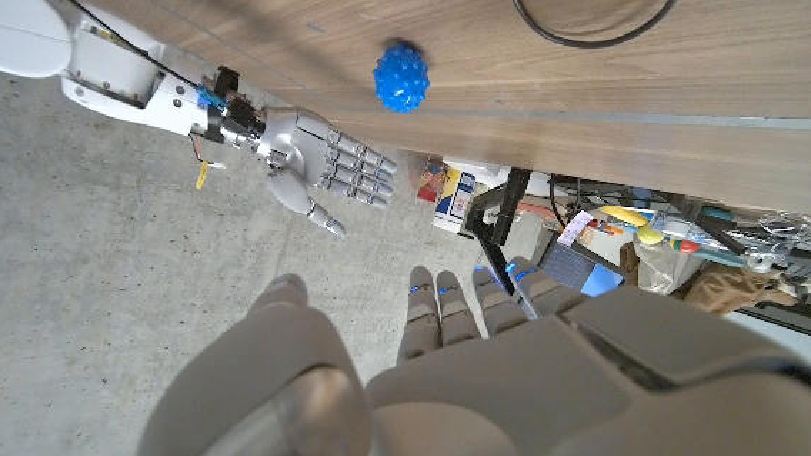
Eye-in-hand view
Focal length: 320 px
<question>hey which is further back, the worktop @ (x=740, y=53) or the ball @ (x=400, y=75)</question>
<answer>ball</answer>
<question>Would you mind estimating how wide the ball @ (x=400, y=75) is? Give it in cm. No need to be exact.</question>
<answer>5</answer>
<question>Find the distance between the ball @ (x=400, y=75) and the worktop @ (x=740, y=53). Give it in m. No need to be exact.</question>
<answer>0.25</answer>
